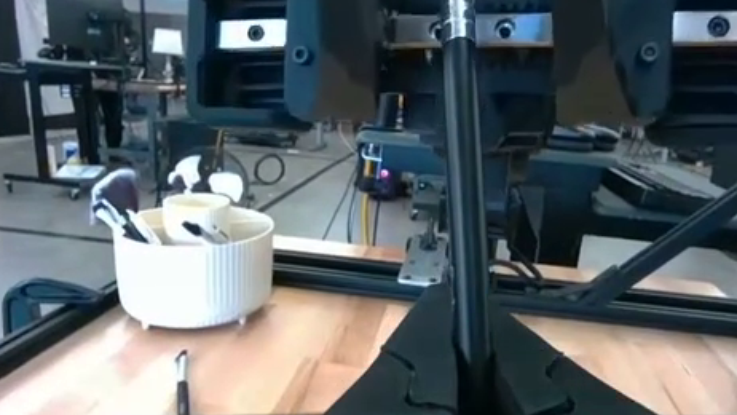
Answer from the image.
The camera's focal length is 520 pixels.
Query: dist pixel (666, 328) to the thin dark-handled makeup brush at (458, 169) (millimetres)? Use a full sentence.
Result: The 3D distance between pixel (666, 328) and the thin dark-handled makeup brush at (458, 169) comes to 578 millimeters.
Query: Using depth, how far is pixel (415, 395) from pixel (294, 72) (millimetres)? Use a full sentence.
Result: A string stretched from pixel (415, 395) to pixel (294, 72) would measure 97 millimeters.
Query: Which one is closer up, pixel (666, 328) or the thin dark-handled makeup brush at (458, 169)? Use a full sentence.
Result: Depth-wise, of pixel (666, 328) and the thin dark-handled makeup brush at (458, 169), the nearer is the thin dark-handled makeup brush at (458, 169).
